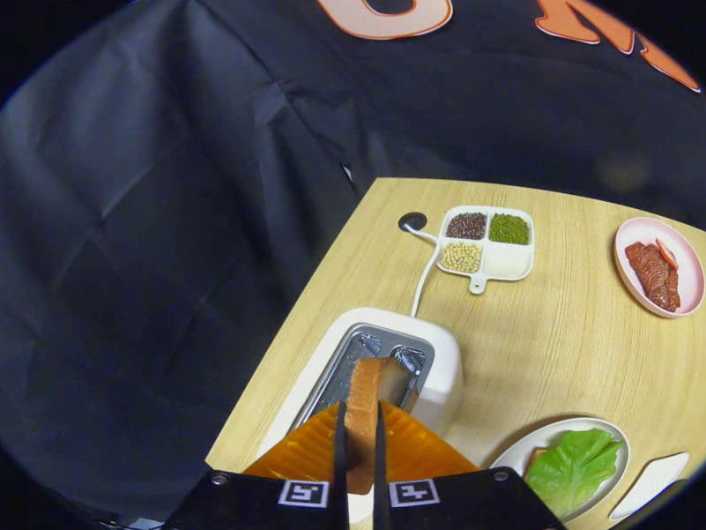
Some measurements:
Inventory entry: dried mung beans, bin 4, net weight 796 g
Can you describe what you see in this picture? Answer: A gripper holds a slice of bread over a white toaster on a wooden table, with a divided dish of beans and grains, a bowl of meat and a plate of lettuce nearby.
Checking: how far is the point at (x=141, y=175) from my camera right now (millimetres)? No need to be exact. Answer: 533
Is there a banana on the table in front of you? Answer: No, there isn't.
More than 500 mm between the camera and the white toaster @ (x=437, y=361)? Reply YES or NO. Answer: NO
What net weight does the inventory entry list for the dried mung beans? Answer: The entry lists a net weight of 796 g.
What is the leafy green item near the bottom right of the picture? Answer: A lettuce leaf
